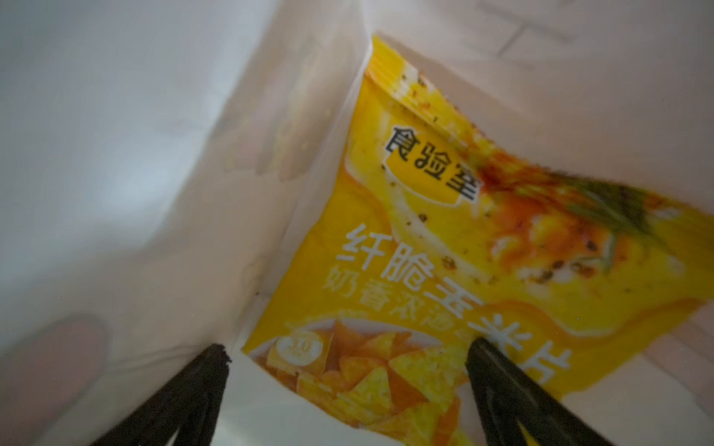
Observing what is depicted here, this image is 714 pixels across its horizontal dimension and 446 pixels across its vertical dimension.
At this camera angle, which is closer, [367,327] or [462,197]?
[462,197]

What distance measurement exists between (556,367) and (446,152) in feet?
0.27

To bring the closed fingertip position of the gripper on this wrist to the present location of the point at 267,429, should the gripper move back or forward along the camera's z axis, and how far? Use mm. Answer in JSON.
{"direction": "forward", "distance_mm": 55}

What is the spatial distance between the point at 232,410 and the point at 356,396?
0.293 ft

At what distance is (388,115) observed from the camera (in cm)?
8.5

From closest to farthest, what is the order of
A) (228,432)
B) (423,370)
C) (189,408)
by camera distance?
(189,408), (423,370), (228,432)

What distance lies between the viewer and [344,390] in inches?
4.50

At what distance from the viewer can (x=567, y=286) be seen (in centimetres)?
8.2

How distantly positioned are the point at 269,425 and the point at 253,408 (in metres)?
0.01

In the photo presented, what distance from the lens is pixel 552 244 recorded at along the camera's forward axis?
80 millimetres

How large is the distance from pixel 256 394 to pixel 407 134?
155 millimetres

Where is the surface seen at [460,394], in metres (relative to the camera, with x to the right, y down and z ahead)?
(0.048, 0.073, 0.106)

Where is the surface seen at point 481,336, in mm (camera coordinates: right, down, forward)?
(50, 43, 92)

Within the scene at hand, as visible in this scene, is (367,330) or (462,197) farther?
(367,330)

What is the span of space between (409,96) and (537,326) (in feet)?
0.29

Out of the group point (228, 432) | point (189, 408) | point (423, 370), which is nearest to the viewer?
point (189, 408)

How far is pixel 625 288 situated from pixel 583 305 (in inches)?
0.49

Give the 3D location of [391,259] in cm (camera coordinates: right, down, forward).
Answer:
(1.7, 1.7, 9.6)

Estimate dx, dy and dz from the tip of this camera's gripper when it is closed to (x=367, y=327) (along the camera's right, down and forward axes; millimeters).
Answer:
(10, -4, 12)

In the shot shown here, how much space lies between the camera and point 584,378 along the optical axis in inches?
3.63

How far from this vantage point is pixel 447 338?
10.1 cm

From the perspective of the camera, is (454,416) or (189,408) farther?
(454,416)

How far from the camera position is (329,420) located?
0.458 ft

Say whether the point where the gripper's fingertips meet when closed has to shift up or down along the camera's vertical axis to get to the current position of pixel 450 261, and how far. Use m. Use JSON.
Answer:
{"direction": "up", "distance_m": 0.034}

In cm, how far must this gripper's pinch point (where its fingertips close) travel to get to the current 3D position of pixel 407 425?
5.6

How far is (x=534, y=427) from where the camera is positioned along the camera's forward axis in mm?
63

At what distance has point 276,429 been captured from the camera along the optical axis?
14.8cm
